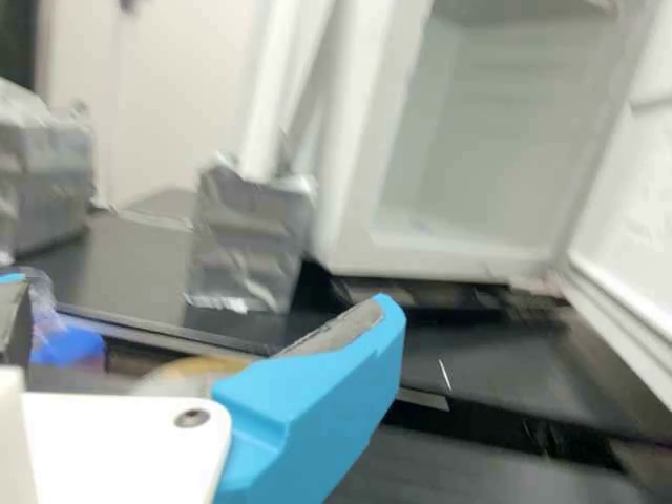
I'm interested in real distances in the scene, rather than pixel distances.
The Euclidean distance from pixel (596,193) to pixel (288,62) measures 35 cm.
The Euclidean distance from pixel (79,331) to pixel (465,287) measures 37 cm.
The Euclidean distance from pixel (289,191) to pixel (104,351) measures 18 cm.
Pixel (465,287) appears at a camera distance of 50 cm.
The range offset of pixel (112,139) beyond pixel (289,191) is 75 cm.
